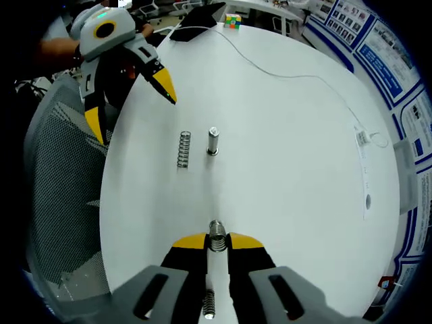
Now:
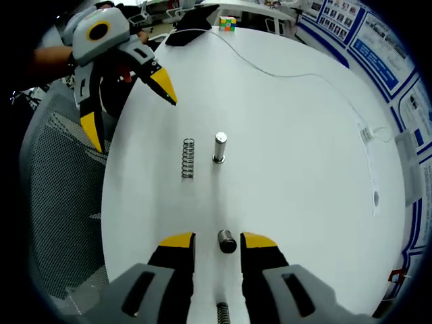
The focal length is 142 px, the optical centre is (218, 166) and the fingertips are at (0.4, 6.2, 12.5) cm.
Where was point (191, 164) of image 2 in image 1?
[186, 155]
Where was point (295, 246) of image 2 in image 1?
[284, 246]
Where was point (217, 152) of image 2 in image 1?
[210, 145]
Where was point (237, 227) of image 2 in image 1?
[228, 220]
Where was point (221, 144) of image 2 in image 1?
[214, 138]
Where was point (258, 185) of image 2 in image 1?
[249, 180]
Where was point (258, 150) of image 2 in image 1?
[251, 145]
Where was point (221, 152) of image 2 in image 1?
[215, 145]
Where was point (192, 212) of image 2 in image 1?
[186, 202]
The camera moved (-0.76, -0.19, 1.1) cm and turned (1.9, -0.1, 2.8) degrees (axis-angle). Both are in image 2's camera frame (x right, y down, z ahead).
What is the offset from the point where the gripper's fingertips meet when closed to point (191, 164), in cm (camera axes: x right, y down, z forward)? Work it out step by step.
Match in image 1: (186, 155)
Lens distortion: small
Without the rotation = (186, 155) rotated by (-1.9, 0.1, -2.8) degrees = (186, 161)
Parallax in x = 186 - 191 = -5 px, too small to triangulate
Estimated depth ≈ 18.6 cm
Right of the camera = (x - centre x) · depth / focal length = (191 - 218) · 18.6 / 142 = -3.5 cm
Down from the camera = (y - centre y) · depth / focal length = (164 - 166) · 18.6 / 142 = -0.3 cm
Offset = (right, down, depth) - fingertips = (-3.5, -0.3, 18.6) - (0.4, 6.2, 12.5) = (-3.9, -6.5, 6.1) cm
Is that point where the fingertips would close? no
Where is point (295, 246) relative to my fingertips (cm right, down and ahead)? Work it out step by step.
Match in image 1: (284, 246)
Lens distortion: too large to triangulate
Estimated depth ≈ 15.9 cm
Right of the camera ≈ 11.1 cm
Down from the camera ≈ 11.4 cm
Offset = (right, down, depth) - fingertips = (11.1, 11.4, 15.9) - (0.4, 6.2, 12.5) = (10.7, 5.2, 3.4) cm
Is that point where the fingertips would close? no
